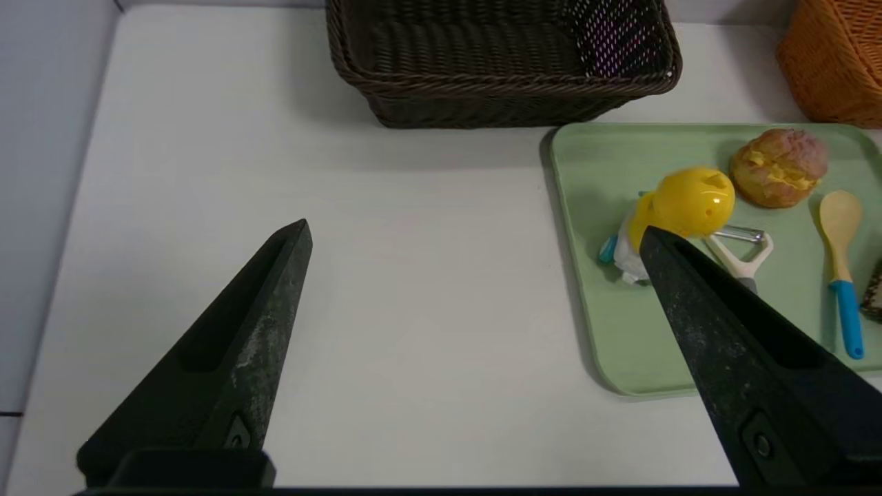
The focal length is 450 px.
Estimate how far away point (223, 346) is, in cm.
8.0
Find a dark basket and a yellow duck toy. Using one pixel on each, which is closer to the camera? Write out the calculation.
Dark basket: at (451, 63), depth ≈ 47.0 cm
Yellow duck toy: at (687, 207), depth ≈ 31.2 cm
Comparison: 31.2 < 47.0
Closer to the camera: yellow duck toy
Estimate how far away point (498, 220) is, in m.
0.41
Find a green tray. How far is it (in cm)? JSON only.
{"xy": [614, 159], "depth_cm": 45.2}
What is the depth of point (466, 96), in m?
0.35
